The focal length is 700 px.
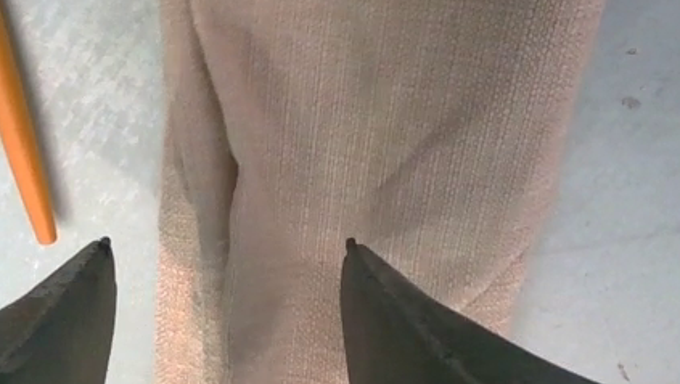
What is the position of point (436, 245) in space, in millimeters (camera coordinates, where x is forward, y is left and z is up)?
(158, -20, -12)

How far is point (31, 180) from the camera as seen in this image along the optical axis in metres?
0.159

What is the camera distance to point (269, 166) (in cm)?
15.3

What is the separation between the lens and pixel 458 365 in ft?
0.286

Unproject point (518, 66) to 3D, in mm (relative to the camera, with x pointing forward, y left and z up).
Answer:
(140, -34, 24)

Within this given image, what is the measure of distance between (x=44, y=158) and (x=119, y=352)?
2.41 inches

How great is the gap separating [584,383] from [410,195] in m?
0.071

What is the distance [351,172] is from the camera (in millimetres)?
153

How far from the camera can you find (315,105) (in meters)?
0.147

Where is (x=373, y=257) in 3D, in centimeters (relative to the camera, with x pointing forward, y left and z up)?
(13.8, -0.6, -1.3)

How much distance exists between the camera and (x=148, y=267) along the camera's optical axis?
177mm

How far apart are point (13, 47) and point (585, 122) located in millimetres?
131

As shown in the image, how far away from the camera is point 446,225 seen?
0.156 m

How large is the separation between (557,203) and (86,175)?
113mm

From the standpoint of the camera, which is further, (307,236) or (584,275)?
(584,275)

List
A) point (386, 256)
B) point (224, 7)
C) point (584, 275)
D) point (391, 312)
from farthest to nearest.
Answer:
point (584, 275) > point (386, 256) > point (224, 7) > point (391, 312)

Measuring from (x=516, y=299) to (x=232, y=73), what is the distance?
0.093 m

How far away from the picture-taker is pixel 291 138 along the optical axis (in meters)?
0.150

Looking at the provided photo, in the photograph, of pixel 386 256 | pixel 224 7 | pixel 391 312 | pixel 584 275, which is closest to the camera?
pixel 391 312

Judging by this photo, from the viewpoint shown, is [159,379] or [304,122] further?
[159,379]

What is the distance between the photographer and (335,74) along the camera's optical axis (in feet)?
0.473

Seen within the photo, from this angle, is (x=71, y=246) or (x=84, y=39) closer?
(x=84, y=39)

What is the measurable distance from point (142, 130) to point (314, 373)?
0.076m
